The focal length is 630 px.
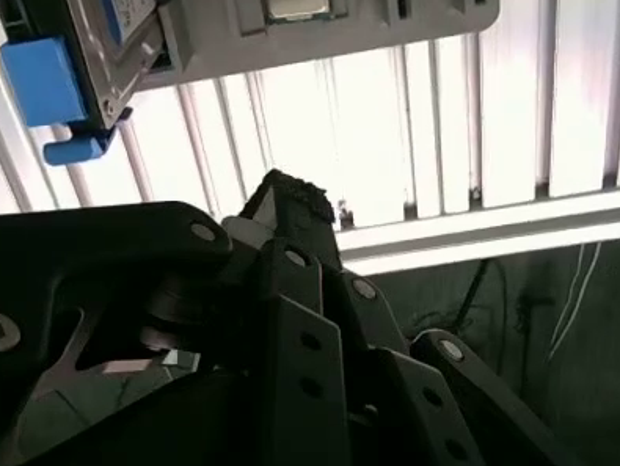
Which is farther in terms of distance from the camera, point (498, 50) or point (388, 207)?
point (388, 207)

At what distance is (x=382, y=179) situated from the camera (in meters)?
0.388

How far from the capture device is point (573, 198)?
0.401 meters

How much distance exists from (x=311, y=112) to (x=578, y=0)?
151mm

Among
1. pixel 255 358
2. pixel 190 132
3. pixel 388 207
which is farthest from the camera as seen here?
pixel 388 207

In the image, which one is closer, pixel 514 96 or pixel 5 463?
pixel 5 463

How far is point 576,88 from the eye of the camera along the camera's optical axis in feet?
1.201

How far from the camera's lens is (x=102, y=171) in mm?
376

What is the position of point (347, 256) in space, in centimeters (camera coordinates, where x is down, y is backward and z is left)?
(1.6, -41.6, -2.4)

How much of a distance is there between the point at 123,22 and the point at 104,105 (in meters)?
0.049

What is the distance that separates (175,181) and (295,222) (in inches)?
9.79

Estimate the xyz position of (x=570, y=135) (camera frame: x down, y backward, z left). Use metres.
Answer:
(-0.057, -0.380, -0.151)

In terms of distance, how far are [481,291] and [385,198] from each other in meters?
1.140

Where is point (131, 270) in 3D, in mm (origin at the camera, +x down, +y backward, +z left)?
(6, -96, 28)

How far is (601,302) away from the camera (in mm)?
1506

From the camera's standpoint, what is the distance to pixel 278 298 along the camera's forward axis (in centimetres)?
9.9

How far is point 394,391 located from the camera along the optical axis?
3.77 inches

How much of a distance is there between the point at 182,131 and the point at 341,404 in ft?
0.997

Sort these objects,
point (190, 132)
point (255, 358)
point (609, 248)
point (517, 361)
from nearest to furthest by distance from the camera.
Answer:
point (255, 358) → point (190, 132) → point (609, 248) → point (517, 361)

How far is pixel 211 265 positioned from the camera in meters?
0.107

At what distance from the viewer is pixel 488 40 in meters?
0.350

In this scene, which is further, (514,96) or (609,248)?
(609,248)

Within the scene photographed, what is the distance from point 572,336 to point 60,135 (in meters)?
1.452
